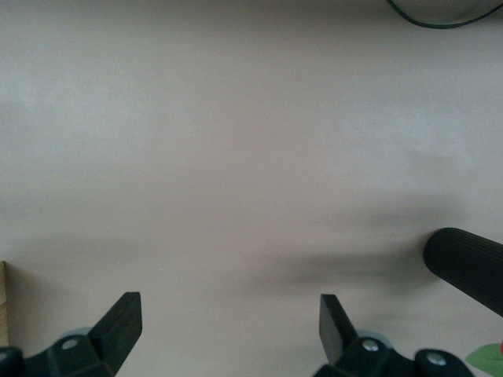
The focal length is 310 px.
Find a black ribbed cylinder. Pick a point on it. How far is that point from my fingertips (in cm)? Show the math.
Where the fingertips would meet: at (233, 300), depth ≈ 16.4 cm
Black ribbed cylinder: at (467, 268), depth ≈ 45.5 cm
Forward = object depth - fingertip depth = 45.5 - 16.4 = 29.1 cm
Right of the fingertips ≈ 33.4 cm
Down from the fingertips ≈ 5.9 cm
Straight-line distance = √(forward² + right² + down²) = √(29.1² + 33.4² + 5.9²) = 44.7 cm
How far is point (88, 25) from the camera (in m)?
0.489
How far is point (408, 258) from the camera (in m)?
0.570
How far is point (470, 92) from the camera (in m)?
0.537
